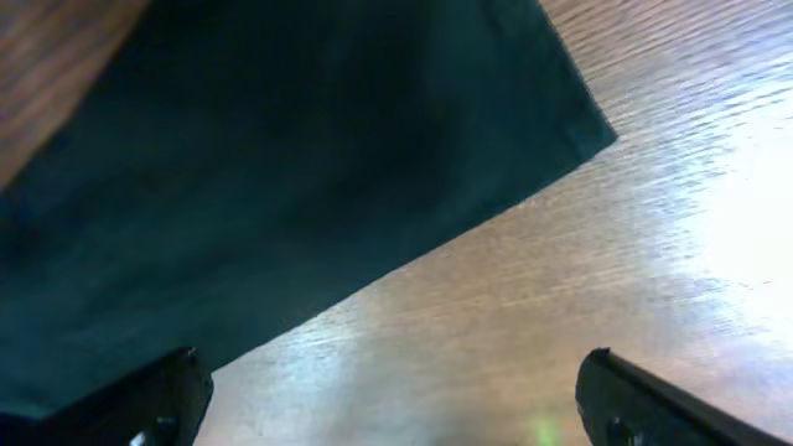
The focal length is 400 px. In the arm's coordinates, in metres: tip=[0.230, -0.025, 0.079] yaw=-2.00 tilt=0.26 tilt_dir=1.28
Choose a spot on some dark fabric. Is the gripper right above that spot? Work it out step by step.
Dark fabric: pixel (301, 135)
Going straight down, the gripper lands at: (447, 213)
Offset right in the picture ~ -0.064 m
Offset up in the picture ~ 0.029 m
Picture right, in the arm's axes = (cos(yaw), sin(yaw)) = (cos(-2.00), sin(-2.00)) = (-0.416, -0.909)
Picture up, in the arm's axes = (-sin(yaw), cos(yaw)) = (0.909, -0.416)
Move = offset right * picture right + offset up * picture up = -0.064 * (-0.416, -0.909) + 0.029 * (0.909, -0.416) = (0.053, 0.046) m
New position = tip + move = (0.230, -0.025) + (0.053, 0.046) = (0.283, 0.021) m
Length of the move = sqrt(0.053**2 + 0.046**2) = 0.070 m
Lined up (within 0.02 m)? 0.070 >= 0.02, so no
